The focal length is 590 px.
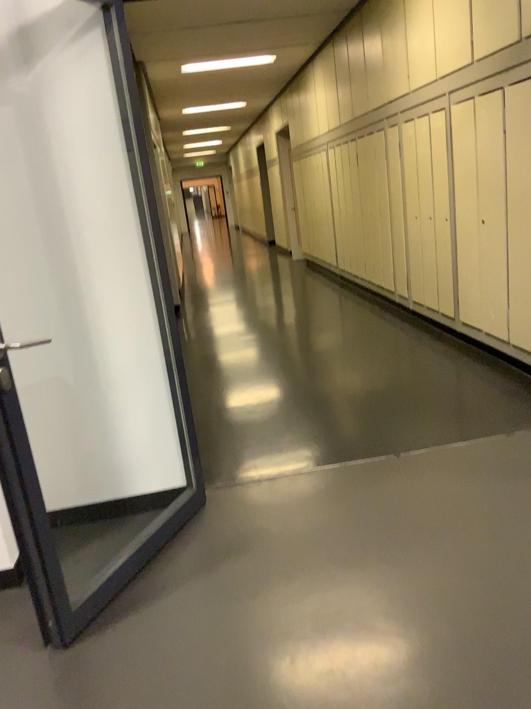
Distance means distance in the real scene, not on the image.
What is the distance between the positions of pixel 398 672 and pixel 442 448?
1.49m

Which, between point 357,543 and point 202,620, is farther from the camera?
point 357,543

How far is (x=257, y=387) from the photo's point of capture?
441 centimetres

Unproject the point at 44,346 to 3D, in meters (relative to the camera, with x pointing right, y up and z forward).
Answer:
(-0.96, 0.00, 2.57)

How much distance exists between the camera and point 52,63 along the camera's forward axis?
90.4 inches

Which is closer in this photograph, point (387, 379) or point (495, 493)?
point (495, 493)

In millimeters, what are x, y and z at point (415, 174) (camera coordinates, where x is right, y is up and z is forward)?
(1243, 1420, 4852)

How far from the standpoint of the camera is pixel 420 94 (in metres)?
4.49

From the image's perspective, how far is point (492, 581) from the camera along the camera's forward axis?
6.66ft

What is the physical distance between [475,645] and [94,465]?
1744 mm

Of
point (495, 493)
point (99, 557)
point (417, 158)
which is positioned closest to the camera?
point (99, 557)

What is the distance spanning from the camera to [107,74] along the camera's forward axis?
2322mm

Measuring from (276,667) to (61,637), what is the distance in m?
0.73

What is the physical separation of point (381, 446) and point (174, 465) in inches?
43.9

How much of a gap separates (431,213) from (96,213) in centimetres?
310

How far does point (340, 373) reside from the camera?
444cm

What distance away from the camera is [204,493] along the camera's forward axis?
289 centimetres

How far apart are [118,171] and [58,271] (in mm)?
491

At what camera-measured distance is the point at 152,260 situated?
2496 mm

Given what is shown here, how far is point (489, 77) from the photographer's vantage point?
365 centimetres

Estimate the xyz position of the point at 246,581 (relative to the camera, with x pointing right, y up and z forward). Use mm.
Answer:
(-67, -873, 2188)

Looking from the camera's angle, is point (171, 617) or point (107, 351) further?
point (107, 351)

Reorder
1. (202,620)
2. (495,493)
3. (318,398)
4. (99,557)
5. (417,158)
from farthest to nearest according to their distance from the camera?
1. (417,158)
2. (318,398)
3. (495,493)
4. (99,557)
5. (202,620)
